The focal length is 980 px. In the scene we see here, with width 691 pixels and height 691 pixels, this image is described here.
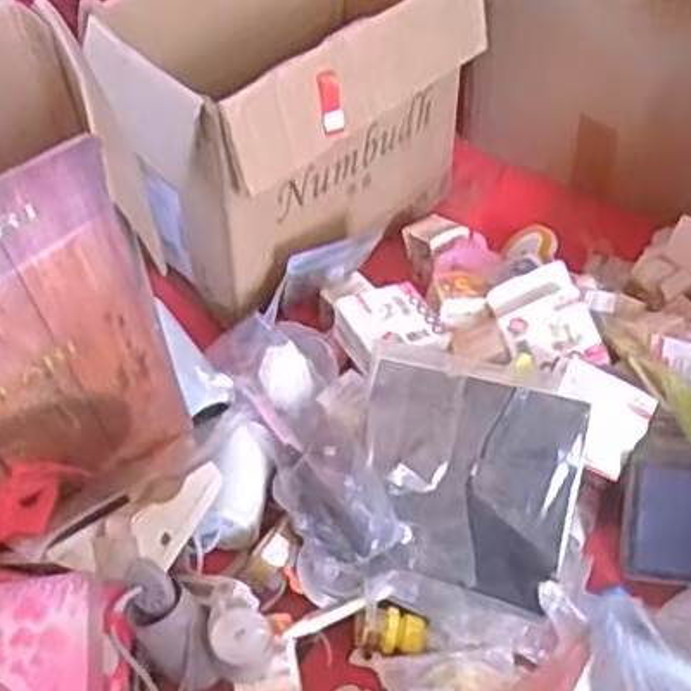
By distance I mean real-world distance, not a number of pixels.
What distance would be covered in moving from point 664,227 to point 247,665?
743mm

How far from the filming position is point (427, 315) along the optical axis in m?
0.968

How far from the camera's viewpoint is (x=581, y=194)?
128.8 centimetres

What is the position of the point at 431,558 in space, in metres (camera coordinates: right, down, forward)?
(0.074, 0.184, 0.849)

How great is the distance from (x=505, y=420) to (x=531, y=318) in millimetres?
146

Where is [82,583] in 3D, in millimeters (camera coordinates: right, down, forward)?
(-206, 186, 763)

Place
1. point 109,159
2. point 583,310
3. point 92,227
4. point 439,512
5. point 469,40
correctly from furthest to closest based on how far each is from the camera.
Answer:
point 469,40, point 583,310, point 439,512, point 109,159, point 92,227

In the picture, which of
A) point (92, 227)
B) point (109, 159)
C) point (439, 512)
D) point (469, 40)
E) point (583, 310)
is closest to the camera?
point (92, 227)

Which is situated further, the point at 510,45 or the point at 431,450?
the point at 510,45

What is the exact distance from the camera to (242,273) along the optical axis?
1041 millimetres

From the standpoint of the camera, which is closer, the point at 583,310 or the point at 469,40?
the point at 583,310

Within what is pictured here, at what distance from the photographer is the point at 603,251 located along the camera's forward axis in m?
1.160

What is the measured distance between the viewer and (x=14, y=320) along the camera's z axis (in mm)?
636

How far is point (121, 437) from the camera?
0.863 metres

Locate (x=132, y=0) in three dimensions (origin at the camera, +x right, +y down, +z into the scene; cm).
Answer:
(-21.3, -34.4, 98.0)

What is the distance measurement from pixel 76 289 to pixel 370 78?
44.4 centimetres

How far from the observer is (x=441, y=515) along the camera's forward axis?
2.792 feet

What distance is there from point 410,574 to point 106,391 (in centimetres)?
30.3

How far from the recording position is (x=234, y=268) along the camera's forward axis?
40.37 inches

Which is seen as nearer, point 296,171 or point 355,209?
point 296,171

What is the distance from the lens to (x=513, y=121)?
127.2 centimetres

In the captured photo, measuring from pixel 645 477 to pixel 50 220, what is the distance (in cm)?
53.3

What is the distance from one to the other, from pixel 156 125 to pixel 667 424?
56.2 centimetres
